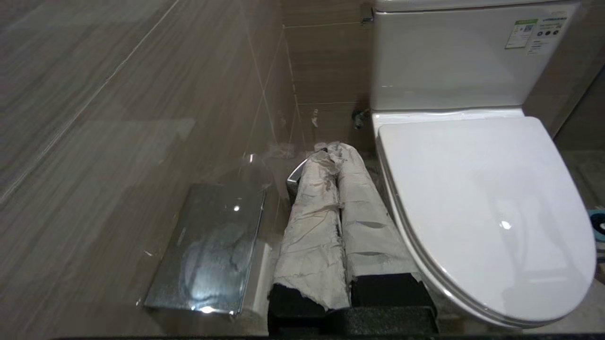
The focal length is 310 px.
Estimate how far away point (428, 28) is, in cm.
69.9
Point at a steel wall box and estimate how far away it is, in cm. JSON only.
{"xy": [208, 245], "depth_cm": 35.5}
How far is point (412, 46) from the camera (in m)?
0.74
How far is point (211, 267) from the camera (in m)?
0.34
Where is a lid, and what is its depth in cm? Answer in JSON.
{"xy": [482, 208], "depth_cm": 62.2}
